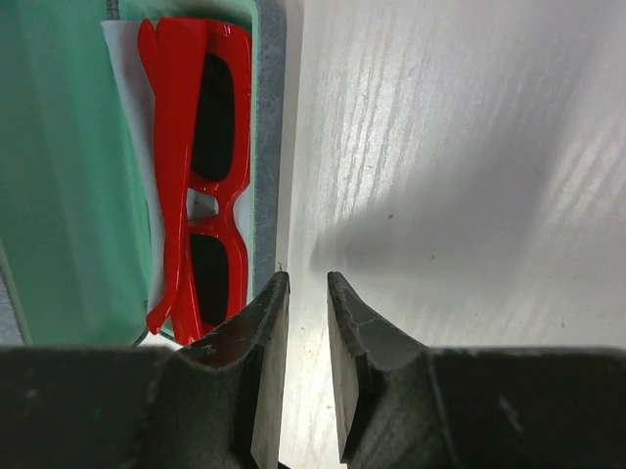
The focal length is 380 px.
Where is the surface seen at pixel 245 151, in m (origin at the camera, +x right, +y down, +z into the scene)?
(-0.023, -0.029, 0.132)

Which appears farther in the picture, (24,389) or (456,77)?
(456,77)

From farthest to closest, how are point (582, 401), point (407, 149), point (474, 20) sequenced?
1. point (407, 149)
2. point (474, 20)
3. point (582, 401)

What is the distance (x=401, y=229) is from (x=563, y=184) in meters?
0.05

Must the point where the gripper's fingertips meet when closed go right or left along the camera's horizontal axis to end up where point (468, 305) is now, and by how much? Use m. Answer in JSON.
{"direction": "right", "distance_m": 0.057}

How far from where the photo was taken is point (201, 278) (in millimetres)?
162

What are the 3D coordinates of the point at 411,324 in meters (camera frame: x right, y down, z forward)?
(0.038, 0.035, 0.148)

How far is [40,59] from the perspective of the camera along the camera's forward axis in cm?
11.7

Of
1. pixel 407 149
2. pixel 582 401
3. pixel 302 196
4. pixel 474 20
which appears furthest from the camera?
pixel 302 196

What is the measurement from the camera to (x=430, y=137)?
0.394 feet

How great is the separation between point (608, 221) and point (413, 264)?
0.193ft

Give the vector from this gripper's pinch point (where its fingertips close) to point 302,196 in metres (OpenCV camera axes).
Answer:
(-0.002, -0.032, 0.000)

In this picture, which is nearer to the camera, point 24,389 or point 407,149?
point 24,389

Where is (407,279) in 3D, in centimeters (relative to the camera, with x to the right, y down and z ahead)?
(3.5, 1.6, 14.2)

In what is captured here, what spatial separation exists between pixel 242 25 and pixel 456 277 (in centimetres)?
10.9

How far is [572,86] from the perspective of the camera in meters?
0.10

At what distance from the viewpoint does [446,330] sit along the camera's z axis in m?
0.14

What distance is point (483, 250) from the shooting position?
0.12 meters

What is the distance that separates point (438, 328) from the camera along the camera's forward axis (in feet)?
0.47

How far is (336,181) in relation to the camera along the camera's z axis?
0.461ft

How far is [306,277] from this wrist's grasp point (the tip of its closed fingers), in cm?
1.4

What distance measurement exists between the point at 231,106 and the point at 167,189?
0.04 metres

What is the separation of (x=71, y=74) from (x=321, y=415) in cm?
18.0

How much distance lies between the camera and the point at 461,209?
0.406 feet

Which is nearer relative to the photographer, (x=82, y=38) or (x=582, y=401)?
(x=582, y=401)

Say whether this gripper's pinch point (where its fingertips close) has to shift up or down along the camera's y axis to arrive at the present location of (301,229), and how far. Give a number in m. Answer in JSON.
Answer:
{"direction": "up", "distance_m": 0.020}

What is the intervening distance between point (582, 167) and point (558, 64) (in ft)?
0.09
